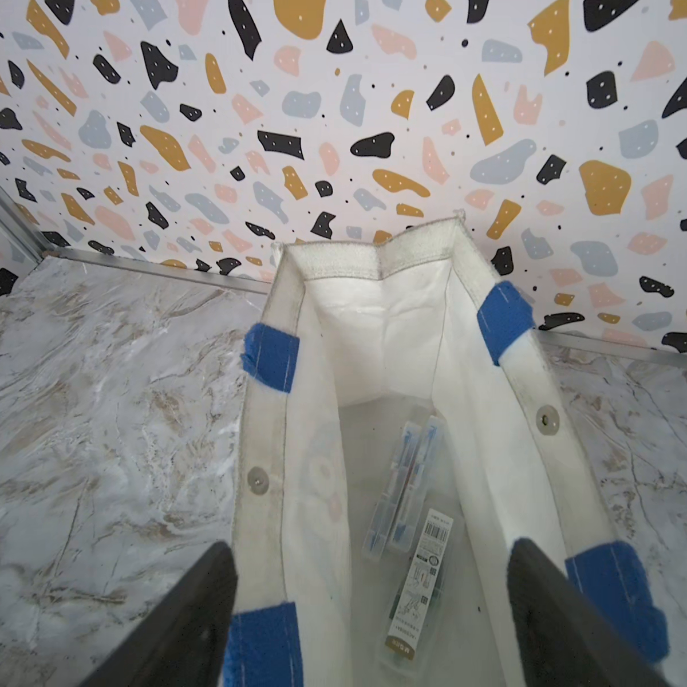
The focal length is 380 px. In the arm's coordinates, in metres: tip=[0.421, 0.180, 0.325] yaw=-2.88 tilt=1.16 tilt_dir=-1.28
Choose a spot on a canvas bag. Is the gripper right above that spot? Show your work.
Canvas bag: at (401, 316)
Going straight down, the gripper lands at: (397, 649)
Offset right in the image ≈ 0.013 m
Offset up in the image ≈ 0.207 m
Image right, in the arm's axes = (cos(yaw), sin(yaw)) = (cos(-2.88), sin(-2.88)) = (-0.966, -0.259)
Image up, in the arm's axes = (-sin(yaw), cos(yaw)) = (0.259, -0.966)
Move = offset right × image right + offset up × image up = 0.013 × (-0.966, -0.259) + 0.207 × (0.259, -0.966) = (0.041, -0.203) m
Goal = tip + move = (0.421, 0.180) + (0.041, -0.203) = (0.462, -0.023) m
Distance to move = √(0.041² + (-0.203)²) = 0.207 m
Lined up (within 0.02 m)? 0.207 ≥ 0.02, so no
